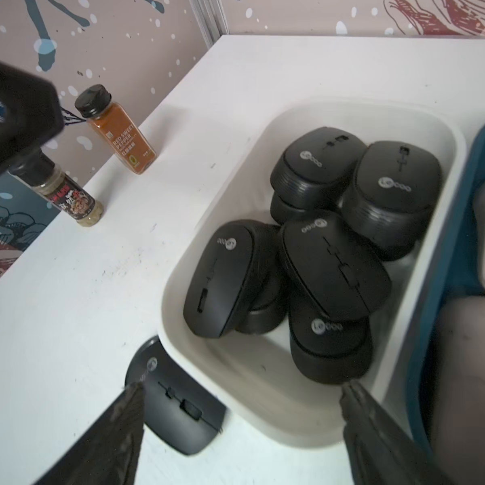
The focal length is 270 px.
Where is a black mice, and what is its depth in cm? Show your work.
Location: (182, 411)
Endpoints: (131, 359), (210, 441)
Apparent size = √((210 - 131)² + (441 - 359)²) = 114 px
Actual size ≈ 8.7 cm
Depth = focal length · actual size / apparent size = 270 · 8.7 / 114 = 20.6 cm
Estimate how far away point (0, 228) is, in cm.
43.0
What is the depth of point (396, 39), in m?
0.363
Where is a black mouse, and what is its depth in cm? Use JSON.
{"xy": [389, 197], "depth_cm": 18.4}
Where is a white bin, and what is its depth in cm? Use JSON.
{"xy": [244, 367], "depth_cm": 22.4}
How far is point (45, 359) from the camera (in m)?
0.297
